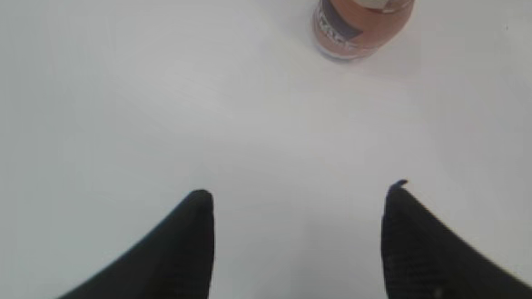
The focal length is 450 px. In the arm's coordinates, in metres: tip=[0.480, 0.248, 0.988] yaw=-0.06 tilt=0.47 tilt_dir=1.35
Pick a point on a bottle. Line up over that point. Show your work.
Bottle: at (366, 4)
Spot straight below the gripper: (272, 171)
Gap right in the picture ≈ 0.047 m
Gap up in the picture ≈ 0.098 m
Picture right, in the arm's axes = (cos(yaw), sin(yaw)) = (cos(-0.06), sin(-0.06)) = (0.998, -0.060)
Picture up, in the arm's axes = (-sin(yaw), cos(yaw)) = (0.060, 0.998)
Move = gap right × picture right + gap up × picture up = 0.047 × (0.998, -0.060) + 0.098 × (0.060, 0.998) = (0.053, 0.095) m
Goal = tip + move = (0.480, 0.248) + (0.053, 0.095) = (0.533, 0.343) m
Distance to move = √(0.053² + 0.095²) = 0.109 m
Lined up to begin with (within 0.02 m)? 0.109 ≥ 0.02, so no
